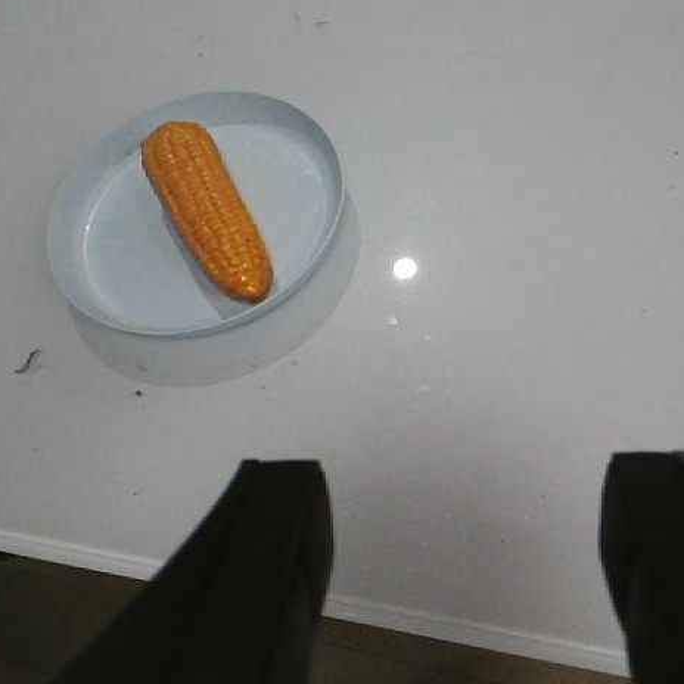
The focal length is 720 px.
Input: If an object at the centre and the plate at (121, 264) were listed from left to right, would the plate at (121, 264) be listed before or after the centre object?
Output: before
Input: Would the corn survive a crop that discards the right half of the image?
Output: yes
Input: Would a person facing the camera need to reach to their right to get the corn?
Output: yes
